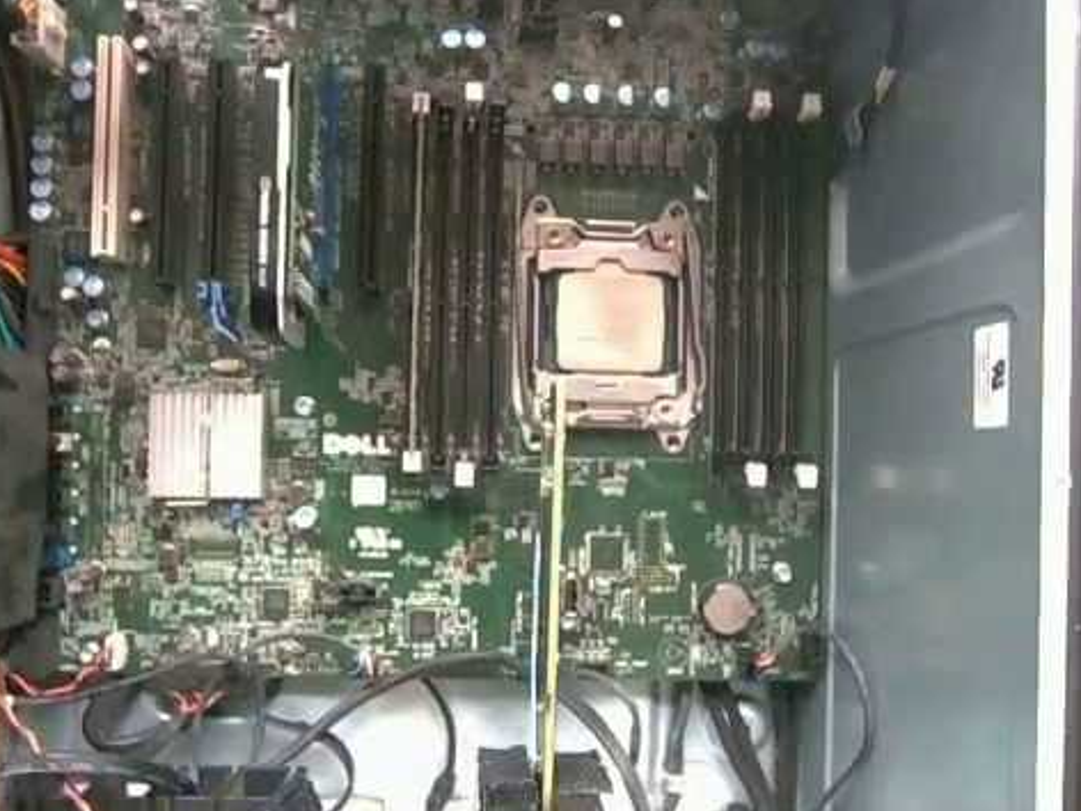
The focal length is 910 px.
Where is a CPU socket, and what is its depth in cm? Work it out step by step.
Pixel: (605, 305)
Edge pixels: (608, 221), (608, 427)
Size in pixels = 427 - 221 = 206 px
Physical size ≈ 8.3 cm
Depth = focal length × physical size / size in pixels = 910 × 8.3 / 206 = 36.7 cm
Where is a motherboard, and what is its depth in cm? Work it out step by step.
Pixel: (360, 214)
Edge pixels: (58, 312), (821, 312)
Size in pixels = 821 - 58 = 763 px
Physical size ≈ 30.9 cm
Depth = focal length × physical size / size in pixels = 910 × 30.9 / 763 = 36.9 cm
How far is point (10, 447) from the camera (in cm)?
30.5
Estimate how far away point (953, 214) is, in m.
0.289
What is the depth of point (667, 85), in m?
0.372
